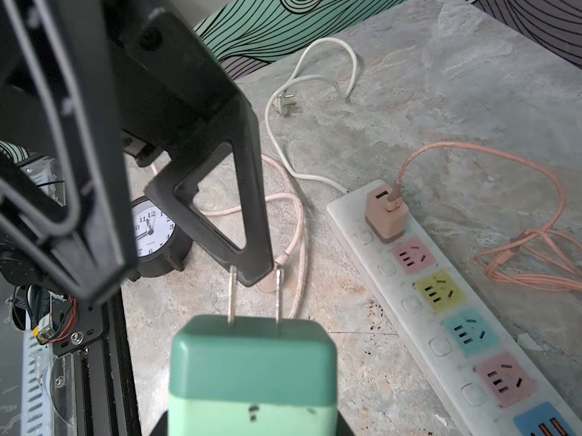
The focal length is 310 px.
> i need the depth for the plug at [385, 208]
I need it in inches. Digits only.
12
